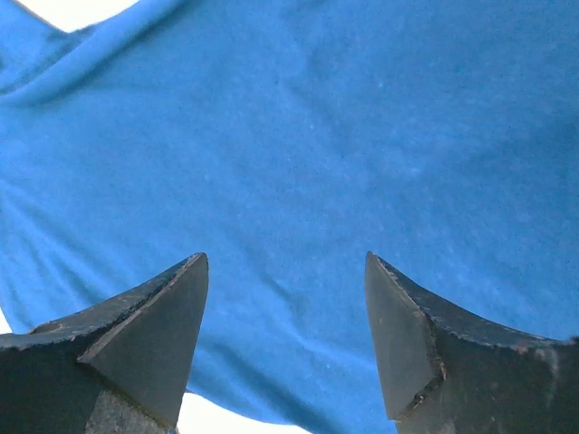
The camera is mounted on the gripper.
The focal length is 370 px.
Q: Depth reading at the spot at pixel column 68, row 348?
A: Approx. 6.2 cm
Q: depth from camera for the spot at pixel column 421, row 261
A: Approx. 25.5 cm
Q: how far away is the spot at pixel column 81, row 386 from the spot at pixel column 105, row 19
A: Approx. 33.2 cm
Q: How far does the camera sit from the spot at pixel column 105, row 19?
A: Approx. 30.7 cm
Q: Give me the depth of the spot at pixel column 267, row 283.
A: Approx. 30.8 cm
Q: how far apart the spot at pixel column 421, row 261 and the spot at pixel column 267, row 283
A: Approx. 12.4 cm
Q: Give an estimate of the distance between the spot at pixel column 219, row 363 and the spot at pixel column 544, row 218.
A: Approx. 29.0 cm
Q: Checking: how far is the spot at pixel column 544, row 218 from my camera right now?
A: Approx. 22.0 cm
